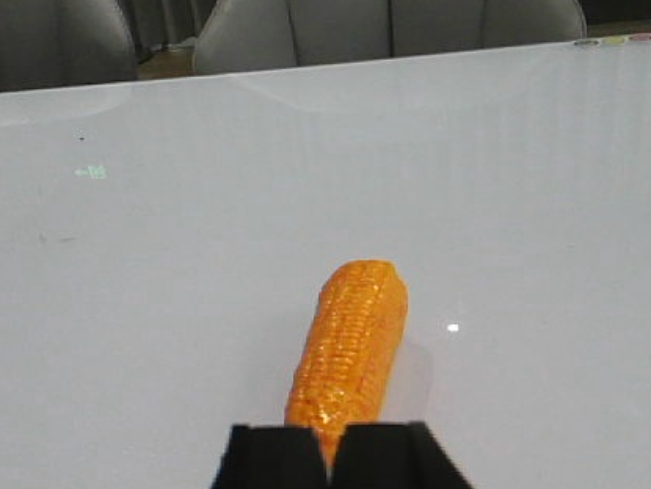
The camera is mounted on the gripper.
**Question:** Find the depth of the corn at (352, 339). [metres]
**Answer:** 0.351 metres

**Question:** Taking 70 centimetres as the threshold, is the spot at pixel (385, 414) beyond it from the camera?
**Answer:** no

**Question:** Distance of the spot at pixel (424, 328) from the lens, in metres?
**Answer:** 0.425 metres

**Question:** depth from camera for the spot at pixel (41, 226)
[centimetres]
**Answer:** 59.5 centimetres

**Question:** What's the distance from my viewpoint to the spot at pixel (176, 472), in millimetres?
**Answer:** 346 millimetres

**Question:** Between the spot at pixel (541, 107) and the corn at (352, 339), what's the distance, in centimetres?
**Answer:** 43.6 centimetres

